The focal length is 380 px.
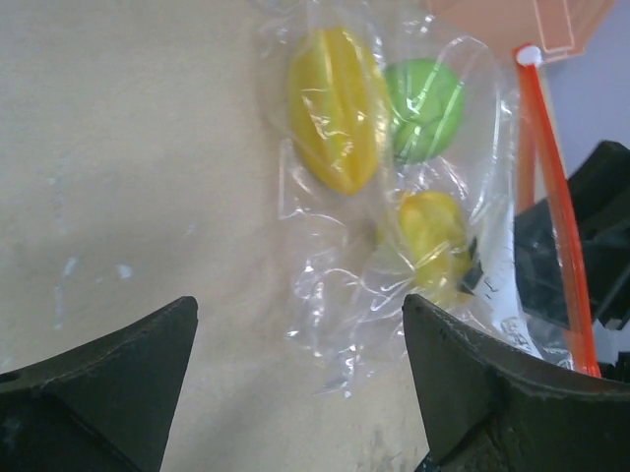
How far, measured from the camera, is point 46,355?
0.154 meters

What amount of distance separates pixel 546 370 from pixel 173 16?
224 millimetres

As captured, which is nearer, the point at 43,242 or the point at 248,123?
the point at 43,242

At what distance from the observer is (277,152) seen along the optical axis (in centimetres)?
23.5

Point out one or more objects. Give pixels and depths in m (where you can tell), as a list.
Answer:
- green round plastic fruit (424, 108)
- yellow ridged star-shaped plastic fruit (335, 108): 0.215 m

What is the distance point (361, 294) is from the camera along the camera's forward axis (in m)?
0.274

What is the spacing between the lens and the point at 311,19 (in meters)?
0.261

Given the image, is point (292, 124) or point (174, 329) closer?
point (174, 329)

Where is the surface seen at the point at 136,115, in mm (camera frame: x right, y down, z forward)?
(-88, -60, 183)

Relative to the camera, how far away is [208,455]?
7.66 inches

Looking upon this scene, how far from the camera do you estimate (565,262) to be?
0.220m

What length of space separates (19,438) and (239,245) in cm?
15.7

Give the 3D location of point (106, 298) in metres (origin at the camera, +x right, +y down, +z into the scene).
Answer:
(-0.095, 0.026, 0.170)

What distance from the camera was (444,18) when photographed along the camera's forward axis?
0.348 metres

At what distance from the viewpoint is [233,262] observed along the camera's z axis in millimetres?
211

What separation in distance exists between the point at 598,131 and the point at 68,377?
2.320 ft

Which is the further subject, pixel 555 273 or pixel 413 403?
pixel 413 403

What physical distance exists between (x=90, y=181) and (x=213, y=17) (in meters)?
0.117
